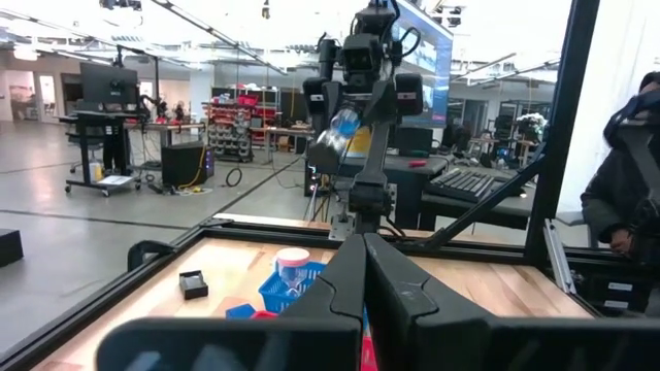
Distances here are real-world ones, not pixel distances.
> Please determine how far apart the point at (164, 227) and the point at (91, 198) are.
It's about 1.35 meters.
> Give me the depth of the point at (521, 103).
About 4.52 meters from the camera.
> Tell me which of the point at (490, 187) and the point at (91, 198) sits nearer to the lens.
The point at (490, 187) sits closer.
